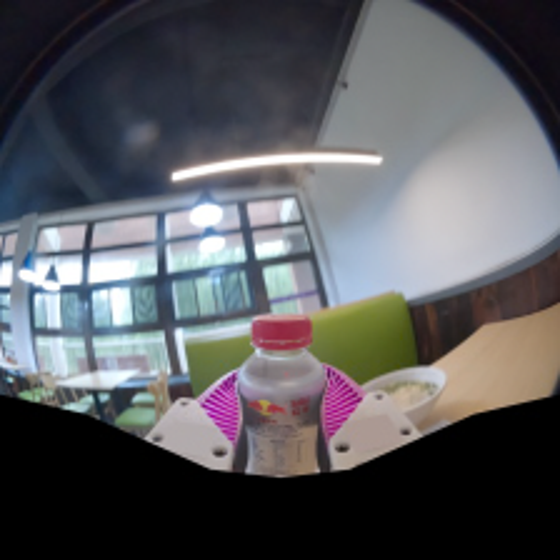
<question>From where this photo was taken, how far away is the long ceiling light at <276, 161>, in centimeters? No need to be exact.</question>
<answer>In camera coordinates, the long ceiling light at <276, 161> has a depth of 100 centimeters.</answer>
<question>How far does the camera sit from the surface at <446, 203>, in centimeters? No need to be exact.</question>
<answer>The surface at <446, 203> is at a depth of 94 centimeters.</answer>
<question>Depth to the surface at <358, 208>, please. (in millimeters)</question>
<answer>Seen from the camera, the surface at <358, 208> lies at a depth of 1935 millimeters.</answer>
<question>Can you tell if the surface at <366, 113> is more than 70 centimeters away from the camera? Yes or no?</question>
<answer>Yes.</answer>
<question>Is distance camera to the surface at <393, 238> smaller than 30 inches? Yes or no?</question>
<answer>No.</answer>
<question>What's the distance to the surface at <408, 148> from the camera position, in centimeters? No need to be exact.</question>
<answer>Along the camera's viewing axis, the surface at <408, 148> is 109 centimeters out.</answer>
